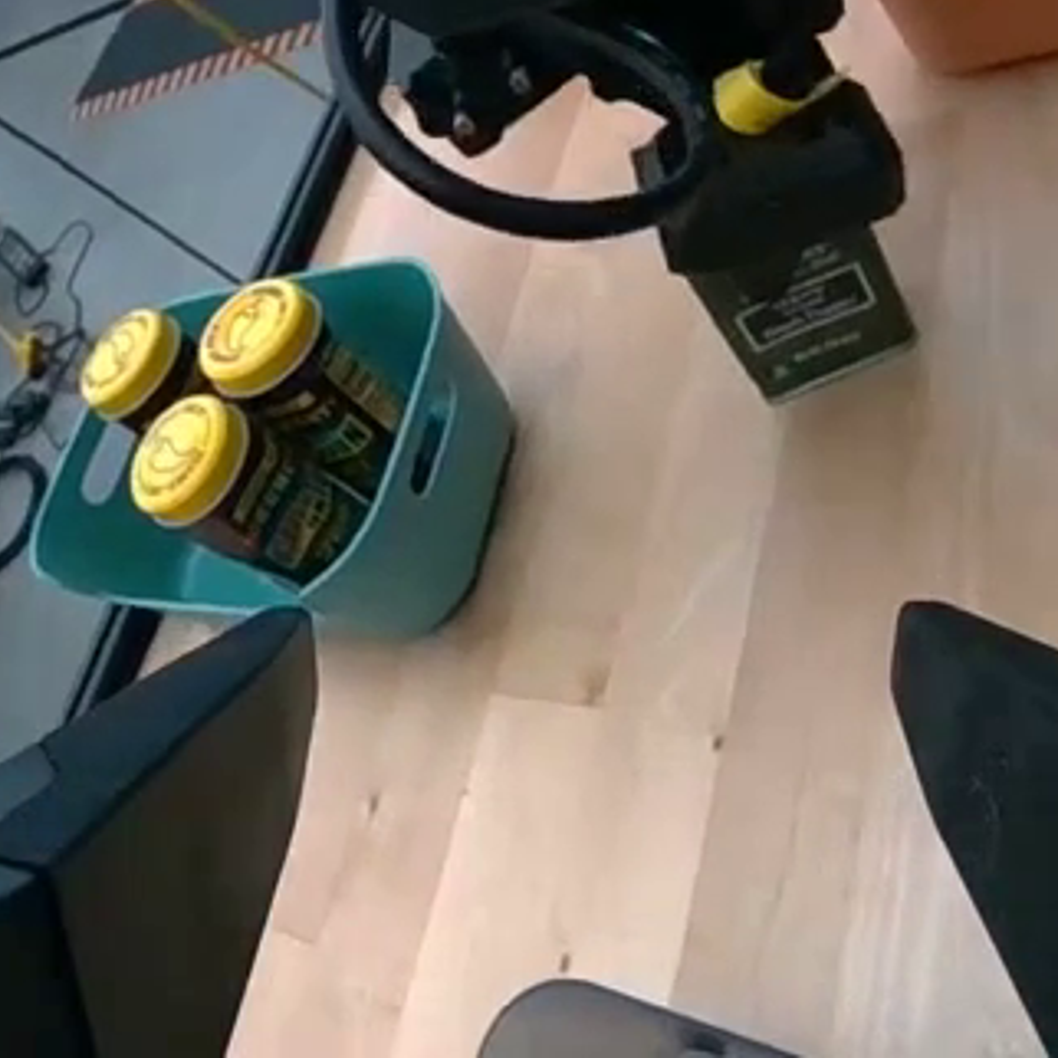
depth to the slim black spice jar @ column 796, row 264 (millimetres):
334
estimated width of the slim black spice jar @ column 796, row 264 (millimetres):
59
